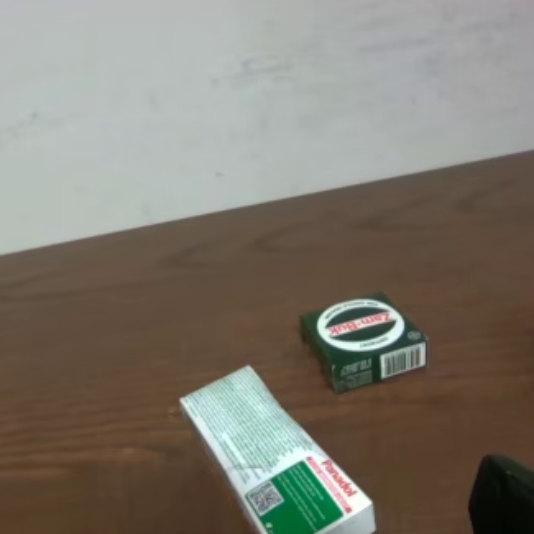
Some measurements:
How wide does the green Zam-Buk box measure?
about 6.4 cm
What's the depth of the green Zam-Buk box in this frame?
about 33.5 cm
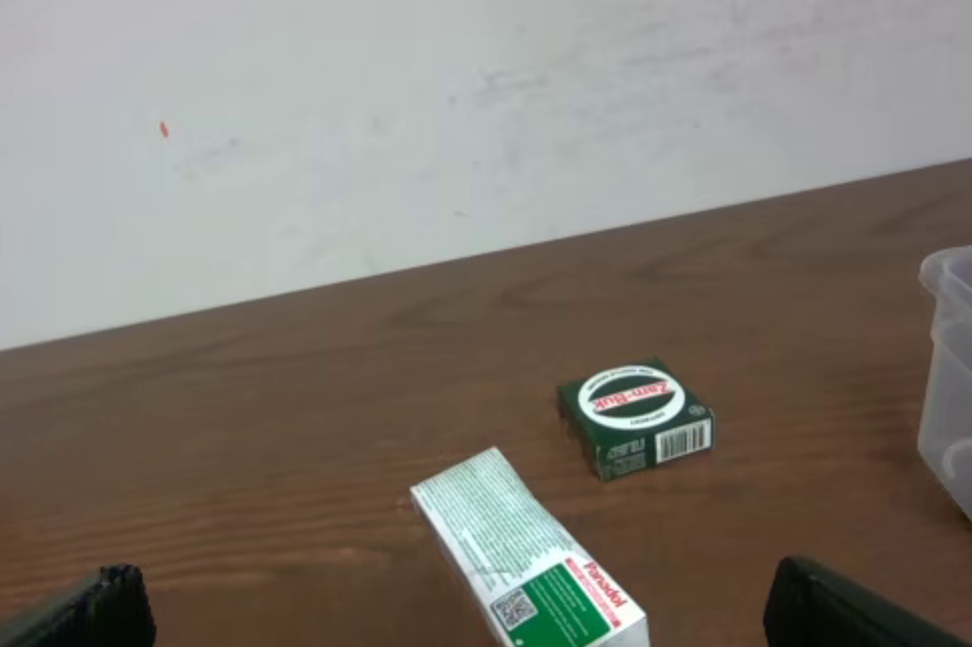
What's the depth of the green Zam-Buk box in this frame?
about 33.5 cm
